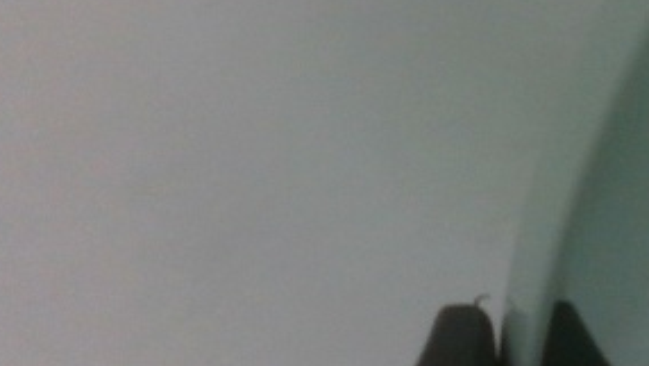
The distance from the camera to the point at (x=380, y=139) is 205 mm.
The straight-line distance between the point at (x=10, y=198) and the point at (x=271, y=130) is 48 mm.
In camera coordinates, the point at (x=30, y=17) has a depth of 193 mm.
Going straight from the point at (x=30, y=17) to the point at (x=470, y=292) covers 99 mm.
From the lens, the point at (x=116, y=242) is about 202 mm away.
The depth of the point at (x=64, y=7) is 193 mm.
The depth at the point at (x=470, y=292) is 212 mm.
